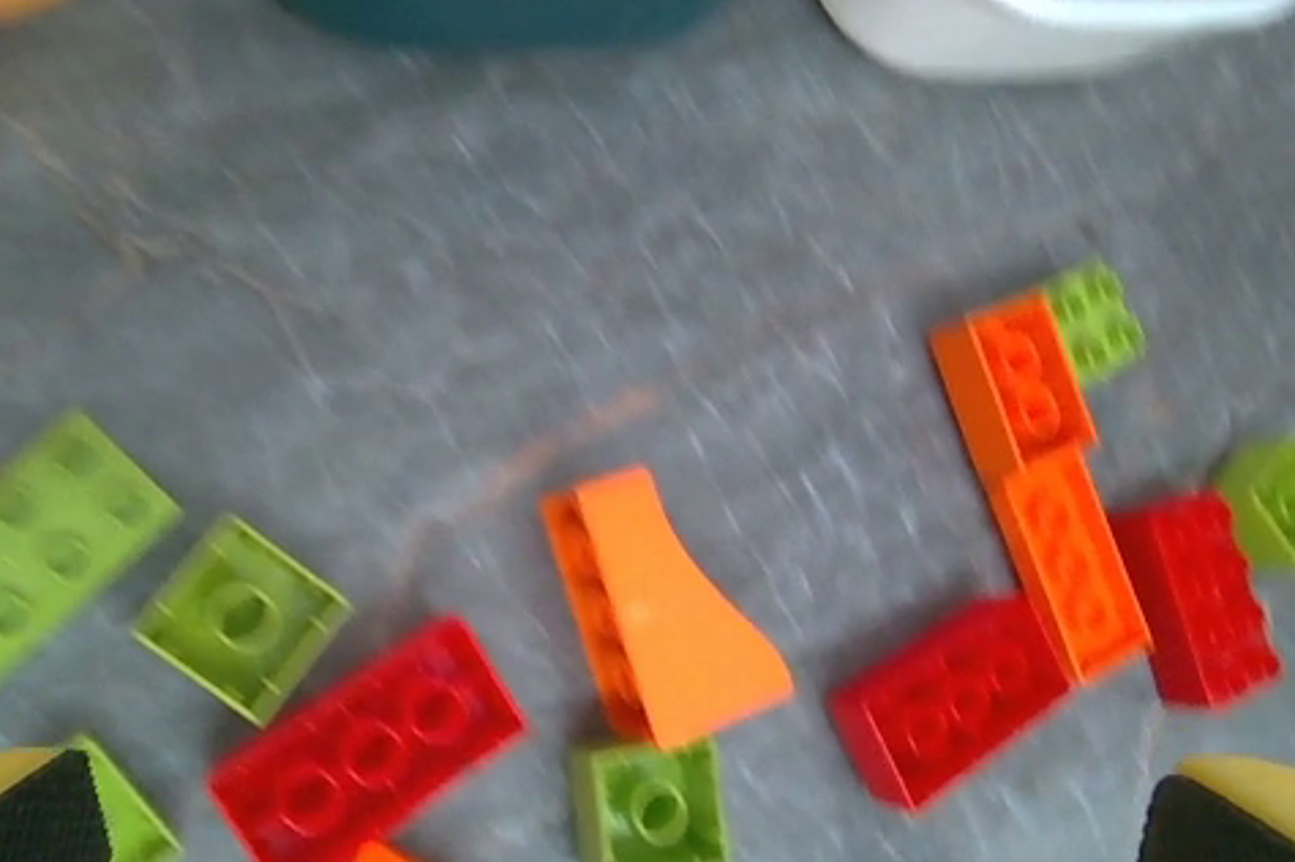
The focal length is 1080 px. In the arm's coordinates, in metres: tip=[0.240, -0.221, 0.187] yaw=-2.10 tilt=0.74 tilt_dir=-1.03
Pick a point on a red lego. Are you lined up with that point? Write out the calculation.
Red lego: at (388, 737)
Spot straight below the gripper: (348, 691)
Gap right in the image ≈ 0.009 m
Gap up in the image ≈ -0.010 m
Image right, in the arm's axes = (cos(yaw), sin(yaw)) = (cos(-2.10), sin(-2.10)) = (-0.505, -0.863)
Image up, in the arm's axes = (-sin(yaw), cos(yaw)) = (0.863, -0.505)
Move = gap right × image right + gap up × image up = 0.009 × (-0.505, -0.863) + (-0.010) × (0.863, -0.505) = (-0.013, -0.003) m
Goal = tip + move = (0.240, -0.221) + (-0.013, -0.003) = (0.227, -0.224) m
Distance to move = √((-0.013)² + (-0.003)²) = 0.013 m
Lined up (within 0.02 m)? 0.013 < 0.02, so yes
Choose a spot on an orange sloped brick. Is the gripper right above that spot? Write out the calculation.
Orange sloped brick: at (685, 664)
Spot straight below the gripper: (348, 691)
Gap right in the image ≈ 0.075 m
Gap up in the image ≈ 0.004 m
Image right, in the arm's axes = (cos(yaw), sin(yaw)) = (cos(-2.10), sin(-2.10)) = (-0.505, -0.863)
Image up, in the arm's axes = (-sin(yaw), cos(yaw)) = (0.863, -0.505)
Move = gap right × image right + gap up × image up = 0.075 × (-0.505, -0.863) + 0.004 × (0.863, -0.505) = (-0.034, -0.067) m
Goal = tip + move = (0.240, -0.221) + (-0.034, -0.067) = (0.206, -0.288) m
Distance to move = √((-0.034)² + (-0.067)²) = 0.075 m
Lined up (within 0.02 m)? 0.075 ≥ 0.02, so no
